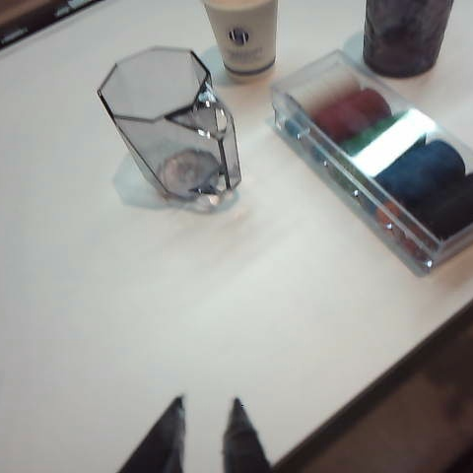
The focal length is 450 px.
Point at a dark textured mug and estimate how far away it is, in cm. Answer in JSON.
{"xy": [404, 30], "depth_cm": 39.0}
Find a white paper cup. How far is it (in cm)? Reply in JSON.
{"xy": [242, 24], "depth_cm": 39.4}
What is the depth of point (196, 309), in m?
0.332
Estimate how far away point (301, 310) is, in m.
0.321
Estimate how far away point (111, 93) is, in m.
0.328
